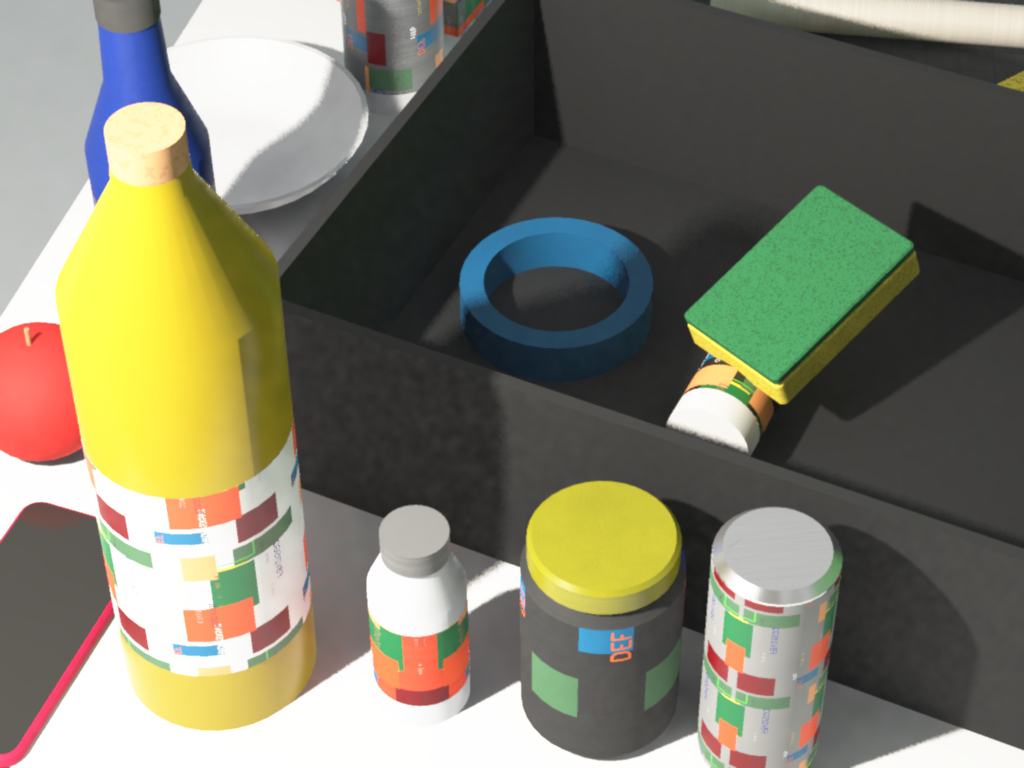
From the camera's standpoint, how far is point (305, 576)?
3.488 feet

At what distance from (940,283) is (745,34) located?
16.9 cm

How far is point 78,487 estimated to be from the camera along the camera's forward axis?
118.7 cm

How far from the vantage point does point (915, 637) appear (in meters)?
1.054

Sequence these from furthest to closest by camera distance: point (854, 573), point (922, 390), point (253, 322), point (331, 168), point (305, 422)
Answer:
point (331, 168) → point (922, 390) → point (305, 422) → point (854, 573) → point (253, 322)

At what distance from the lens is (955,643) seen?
41.12 inches

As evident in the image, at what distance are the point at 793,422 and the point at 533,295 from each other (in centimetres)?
16.1

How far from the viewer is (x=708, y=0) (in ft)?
4.810

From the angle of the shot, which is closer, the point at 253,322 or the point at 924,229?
the point at 253,322

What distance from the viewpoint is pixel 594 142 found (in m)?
1.357

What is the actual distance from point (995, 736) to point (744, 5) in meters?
0.526

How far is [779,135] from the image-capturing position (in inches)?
50.91

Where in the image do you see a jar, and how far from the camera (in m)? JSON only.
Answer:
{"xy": [601, 618], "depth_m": 1.000}

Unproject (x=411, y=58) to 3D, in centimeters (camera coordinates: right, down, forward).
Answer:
(-5.7, -18.5, 136.6)

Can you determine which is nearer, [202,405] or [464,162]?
[202,405]

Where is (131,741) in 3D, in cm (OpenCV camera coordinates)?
(-17.0, 16.0, 107.8)

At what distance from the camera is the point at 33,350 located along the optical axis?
3.817 ft

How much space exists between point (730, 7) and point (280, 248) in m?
0.319
